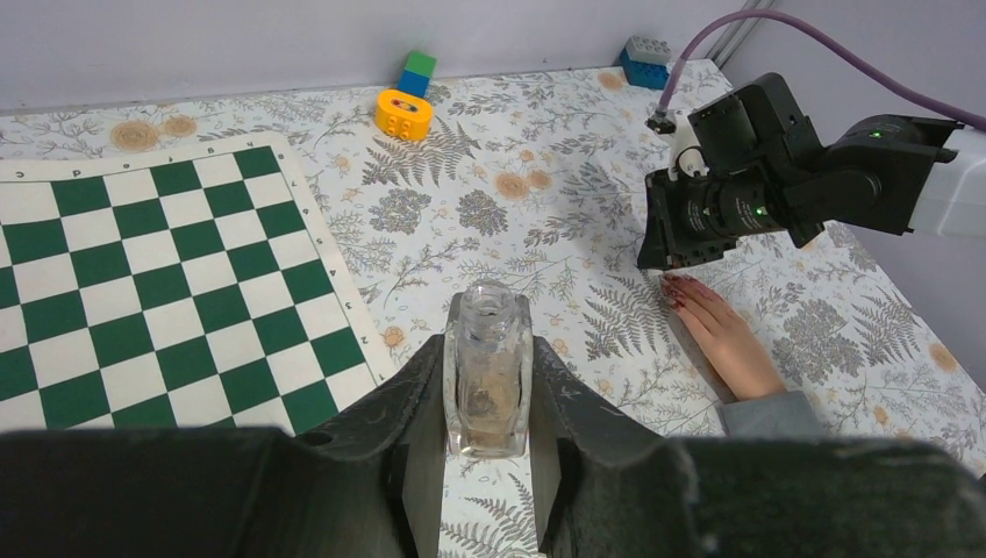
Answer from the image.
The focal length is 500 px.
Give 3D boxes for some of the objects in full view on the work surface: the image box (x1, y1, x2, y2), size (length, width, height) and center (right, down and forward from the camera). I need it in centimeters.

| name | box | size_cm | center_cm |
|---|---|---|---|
| yellow toy block | [376, 90, 434, 141] | [6.0, 3.9, 3.3] | [-10.2, -18.3, 57.3] |

